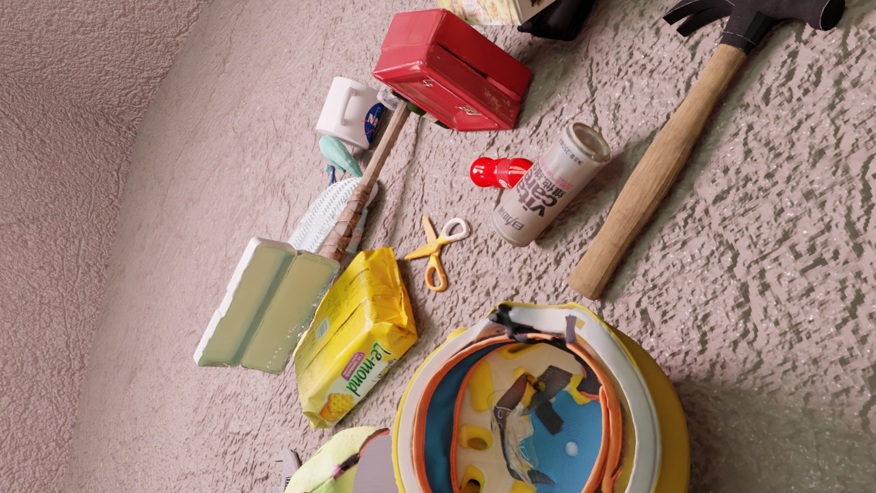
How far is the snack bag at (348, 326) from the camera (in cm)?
86.4
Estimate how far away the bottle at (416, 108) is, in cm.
84.6
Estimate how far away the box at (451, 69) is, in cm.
76.4
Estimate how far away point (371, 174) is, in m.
0.890
